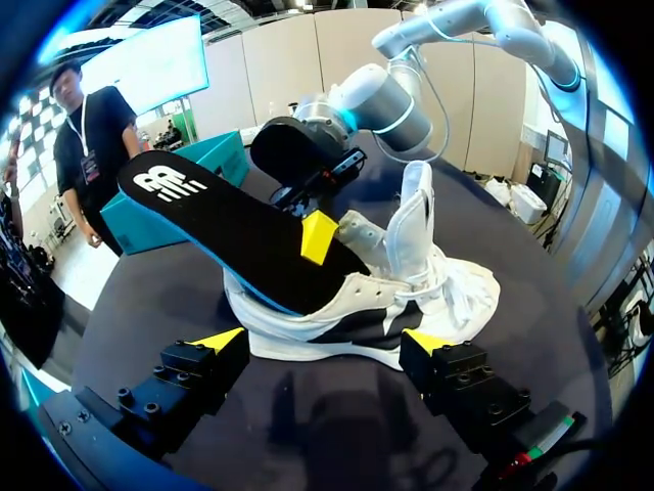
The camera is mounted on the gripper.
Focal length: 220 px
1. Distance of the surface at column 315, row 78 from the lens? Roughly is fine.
The distance between the lens and the surface at column 315, row 78 is 161 cm.
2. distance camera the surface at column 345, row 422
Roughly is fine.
From the lens, the surface at column 345, row 422 is about 15 cm away.
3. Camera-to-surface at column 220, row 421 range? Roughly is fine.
The distance from the camera to the surface at column 220, row 421 comes out to 15 cm.
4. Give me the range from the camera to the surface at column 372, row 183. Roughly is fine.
The surface at column 372, row 183 sits 48 cm from the camera.
